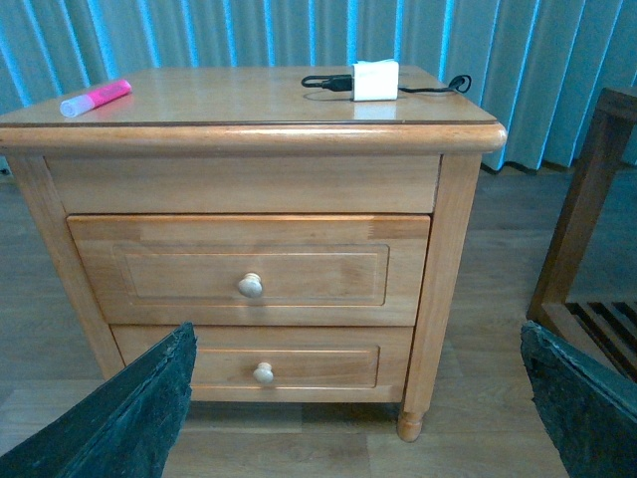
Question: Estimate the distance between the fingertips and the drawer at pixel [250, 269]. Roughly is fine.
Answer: 14 in

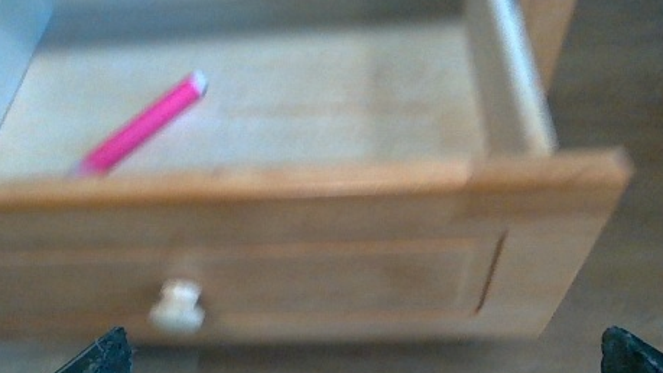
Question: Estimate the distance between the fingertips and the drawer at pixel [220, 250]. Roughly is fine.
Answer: 6 in

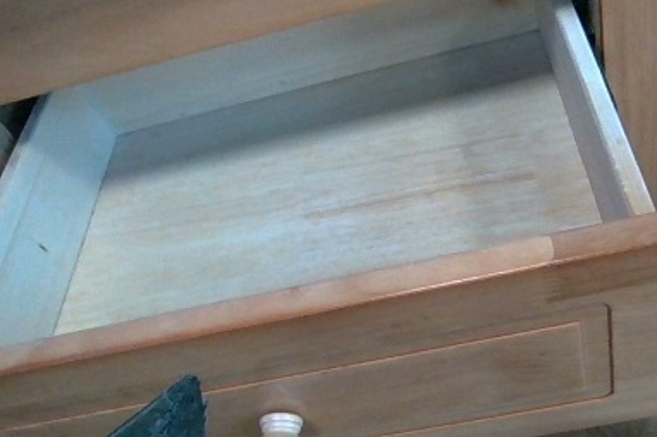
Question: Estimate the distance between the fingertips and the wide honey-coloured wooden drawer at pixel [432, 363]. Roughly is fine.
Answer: 7 in

